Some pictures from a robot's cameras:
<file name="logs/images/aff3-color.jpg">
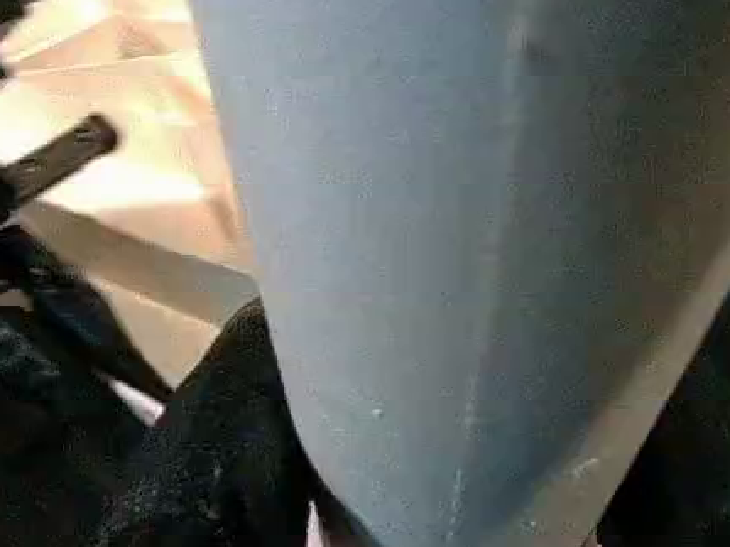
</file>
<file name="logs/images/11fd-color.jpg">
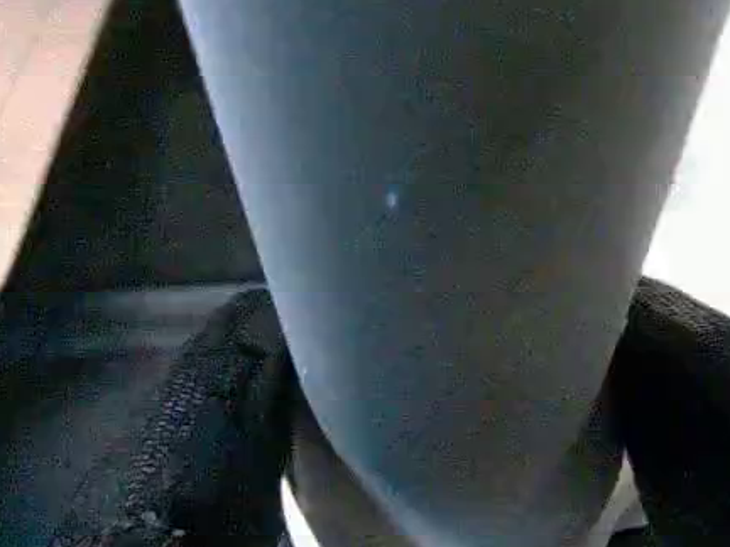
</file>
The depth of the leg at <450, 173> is 4.7 centimetres.
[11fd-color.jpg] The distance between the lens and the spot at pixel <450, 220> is 5.0 centimetres.
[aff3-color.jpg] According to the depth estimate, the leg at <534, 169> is 4.3 centimetres from the camera.
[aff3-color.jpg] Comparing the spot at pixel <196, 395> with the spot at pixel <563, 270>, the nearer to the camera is the spot at pixel <563, 270>.
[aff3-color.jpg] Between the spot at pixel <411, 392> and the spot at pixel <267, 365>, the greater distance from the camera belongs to the spot at pixel <267, 365>.
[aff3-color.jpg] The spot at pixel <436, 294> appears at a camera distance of 5.2 centimetres.
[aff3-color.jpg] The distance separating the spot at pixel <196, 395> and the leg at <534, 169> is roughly 5.2 centimetres.
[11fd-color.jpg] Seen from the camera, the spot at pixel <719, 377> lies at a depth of 7.3 centimetres.
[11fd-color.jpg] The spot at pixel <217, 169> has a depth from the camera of 20.6 centimetres.
